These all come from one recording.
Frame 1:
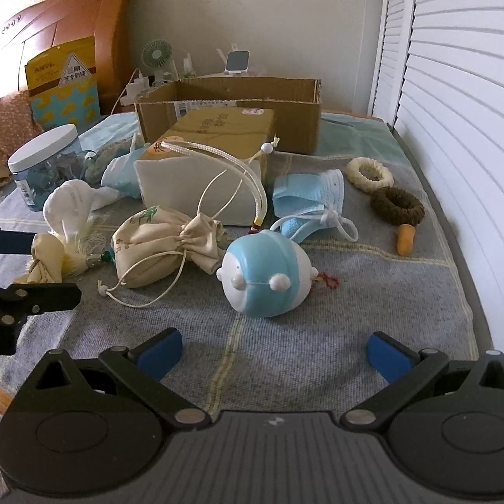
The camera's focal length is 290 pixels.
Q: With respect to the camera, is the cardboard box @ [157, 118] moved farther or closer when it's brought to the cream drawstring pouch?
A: Closer
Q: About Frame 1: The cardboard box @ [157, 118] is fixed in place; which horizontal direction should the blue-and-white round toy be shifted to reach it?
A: Left
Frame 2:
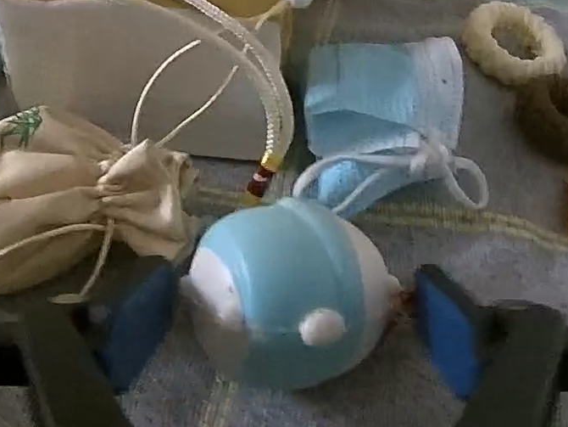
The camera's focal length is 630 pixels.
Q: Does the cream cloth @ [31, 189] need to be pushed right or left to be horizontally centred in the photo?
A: Right
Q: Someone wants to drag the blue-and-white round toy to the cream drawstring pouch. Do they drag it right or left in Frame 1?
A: Left
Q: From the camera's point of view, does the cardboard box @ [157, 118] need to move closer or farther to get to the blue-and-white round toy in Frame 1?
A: Closer
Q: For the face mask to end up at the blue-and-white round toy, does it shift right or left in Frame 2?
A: Left
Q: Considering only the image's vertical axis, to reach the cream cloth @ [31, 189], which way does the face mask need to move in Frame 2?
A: Down
